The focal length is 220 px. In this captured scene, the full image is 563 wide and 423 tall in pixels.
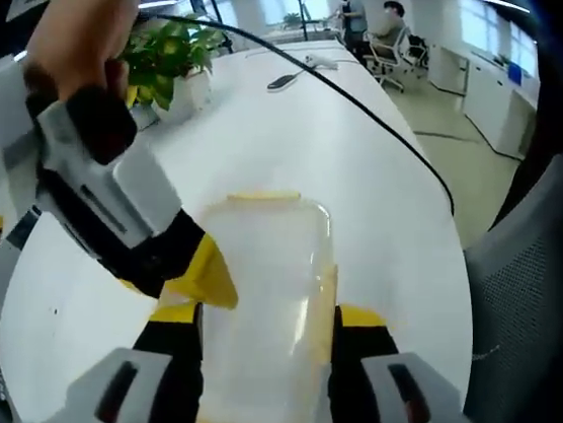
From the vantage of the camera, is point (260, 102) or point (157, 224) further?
point (260, 102)

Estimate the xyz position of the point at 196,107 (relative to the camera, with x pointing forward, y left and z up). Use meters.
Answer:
(0.484, 0.219, 0.275)

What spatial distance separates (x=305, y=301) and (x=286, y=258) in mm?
50

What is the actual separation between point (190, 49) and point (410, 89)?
10.932 ft

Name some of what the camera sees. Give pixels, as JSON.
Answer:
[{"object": "clear container", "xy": [265, 300]}]

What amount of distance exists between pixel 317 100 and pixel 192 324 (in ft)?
1.57

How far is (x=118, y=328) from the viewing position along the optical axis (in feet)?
0.58

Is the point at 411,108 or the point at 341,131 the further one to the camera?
the point at 411,108

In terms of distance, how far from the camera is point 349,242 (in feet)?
0.70

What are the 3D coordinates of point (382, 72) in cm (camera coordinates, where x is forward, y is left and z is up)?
(244.9, -155.2, 204.8)

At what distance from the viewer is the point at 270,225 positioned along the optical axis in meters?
0.24

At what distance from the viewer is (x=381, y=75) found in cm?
241.5

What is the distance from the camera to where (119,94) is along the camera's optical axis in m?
0.06

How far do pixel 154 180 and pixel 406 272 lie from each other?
0.22 meters

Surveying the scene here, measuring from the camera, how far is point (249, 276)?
0.21 meters

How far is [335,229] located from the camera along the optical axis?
8.90 inches

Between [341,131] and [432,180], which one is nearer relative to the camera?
[432,180]

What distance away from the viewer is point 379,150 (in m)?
0.30
